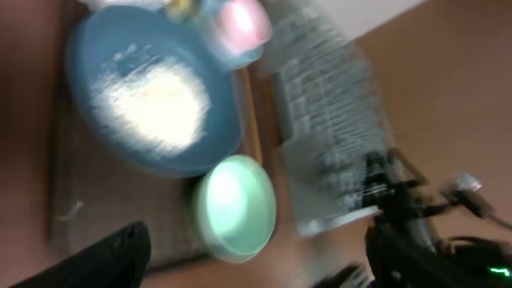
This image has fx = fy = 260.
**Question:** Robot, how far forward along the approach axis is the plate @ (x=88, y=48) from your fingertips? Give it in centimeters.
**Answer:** approx. 19.2cm

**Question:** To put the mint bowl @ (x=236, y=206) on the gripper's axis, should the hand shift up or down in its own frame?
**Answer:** down

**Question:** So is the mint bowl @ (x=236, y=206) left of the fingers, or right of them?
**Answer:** left

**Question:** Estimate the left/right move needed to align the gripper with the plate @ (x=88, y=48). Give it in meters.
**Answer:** 0.164m left

